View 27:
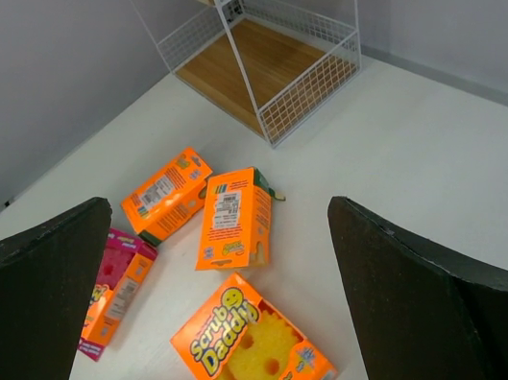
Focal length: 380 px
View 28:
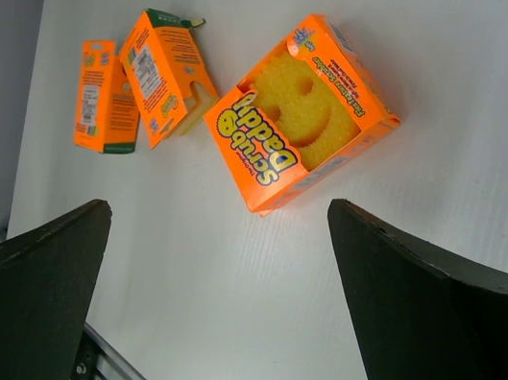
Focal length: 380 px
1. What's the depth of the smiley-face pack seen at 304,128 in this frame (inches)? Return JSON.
{"value_in": 12}
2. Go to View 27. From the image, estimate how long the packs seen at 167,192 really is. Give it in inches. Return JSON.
{"value_in": 5}
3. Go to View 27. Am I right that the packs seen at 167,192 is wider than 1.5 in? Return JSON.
{"value": true}
